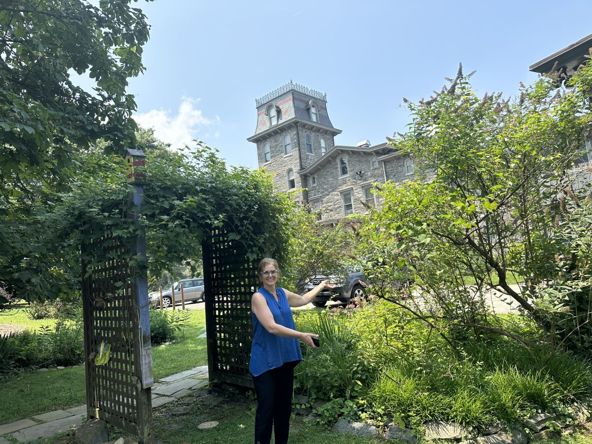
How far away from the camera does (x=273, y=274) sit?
10.3 feet

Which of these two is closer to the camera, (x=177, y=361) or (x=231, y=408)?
(x=231, y=408)

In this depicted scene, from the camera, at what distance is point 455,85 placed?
14.0 ft

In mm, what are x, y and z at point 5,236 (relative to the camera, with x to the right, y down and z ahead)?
(-2876, 144, 3865)

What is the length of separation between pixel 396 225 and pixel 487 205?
76cm

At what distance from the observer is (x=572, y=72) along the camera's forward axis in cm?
867

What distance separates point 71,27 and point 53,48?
0.54m

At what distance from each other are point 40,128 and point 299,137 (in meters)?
26.5

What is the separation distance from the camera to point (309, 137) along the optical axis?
3067cm

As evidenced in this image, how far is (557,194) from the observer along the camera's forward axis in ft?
13.7

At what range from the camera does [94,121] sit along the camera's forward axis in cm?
602

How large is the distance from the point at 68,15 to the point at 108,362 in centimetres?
476

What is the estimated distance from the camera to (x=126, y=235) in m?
3.34

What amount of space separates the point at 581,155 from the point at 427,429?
314 cm

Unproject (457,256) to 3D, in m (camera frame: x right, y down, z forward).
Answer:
(1.74, 0.37, 4.21)

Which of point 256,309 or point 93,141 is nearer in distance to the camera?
point 256,309

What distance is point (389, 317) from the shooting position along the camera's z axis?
15.5ft

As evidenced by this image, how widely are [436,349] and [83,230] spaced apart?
3867mm

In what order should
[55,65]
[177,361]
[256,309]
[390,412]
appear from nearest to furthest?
[256,309] < [390,412] < [55,65] < [177,361]

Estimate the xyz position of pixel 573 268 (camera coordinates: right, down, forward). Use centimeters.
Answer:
(289, 49, 407)

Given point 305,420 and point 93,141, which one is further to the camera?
point 93,141

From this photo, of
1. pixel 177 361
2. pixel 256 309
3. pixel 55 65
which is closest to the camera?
pixel 256 309

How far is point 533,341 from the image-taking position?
4.11 m
